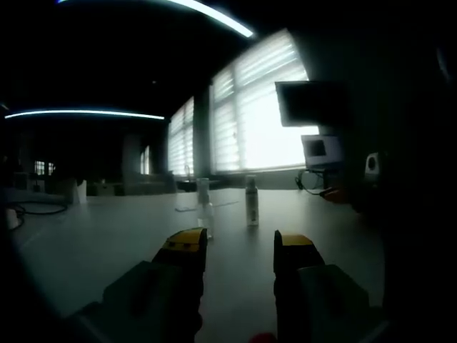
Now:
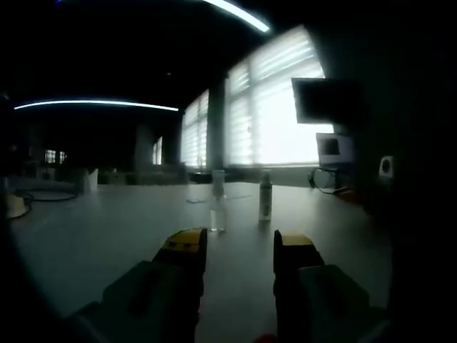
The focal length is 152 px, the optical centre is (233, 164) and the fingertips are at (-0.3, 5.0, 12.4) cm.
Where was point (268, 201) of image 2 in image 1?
[254, 207]
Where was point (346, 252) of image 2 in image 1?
[338, 252]
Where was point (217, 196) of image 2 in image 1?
[203, 204]
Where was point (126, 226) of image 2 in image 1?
[116, 237]
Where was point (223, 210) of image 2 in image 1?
[209, 217]
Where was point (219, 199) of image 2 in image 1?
[205, 207]
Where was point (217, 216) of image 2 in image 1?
[204, 224]
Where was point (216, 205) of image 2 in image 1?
[203, 213]
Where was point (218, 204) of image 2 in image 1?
[204, 212]
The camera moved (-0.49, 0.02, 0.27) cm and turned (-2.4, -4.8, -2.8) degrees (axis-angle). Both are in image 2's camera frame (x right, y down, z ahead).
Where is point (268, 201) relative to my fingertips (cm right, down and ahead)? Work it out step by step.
Same point in image 1: (254, 207)
Lens distortion: small
Corrected for the turn = (254, 207) rotated by (2.4, 4.8, 2.8) degrees = (265, 202)
Parallax in x = 265 - 268 = -3 px, too small to triangulate
Estimated depth: about 33.6 cm
Right of the camera: about 8.0 cm
Down from the camera: about 8.5 cm
From the fingertips = (right, down, depth) - fingertips = (8.0, 8.5, 33.6) - (-0.3, 5.0, 12.4) = (8.3, 3.5, 21.2) cm
Between the fingers? no
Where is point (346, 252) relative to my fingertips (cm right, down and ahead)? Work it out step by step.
Same point in image 1: (338, 252)
Lens distortion: too large to triangulate
Estimated depth: about 14.3 cm
Right of the camera: about 16.2 cm
Down from the camera: about 12.5 cm
From the fingertips = (right, down, depth) - fingertips = (16.2, 12.5, 14.3) - (-0.3, 5.0, 12.4) = (16.5, 7.5, 1.9) cm
Between the fingers? no
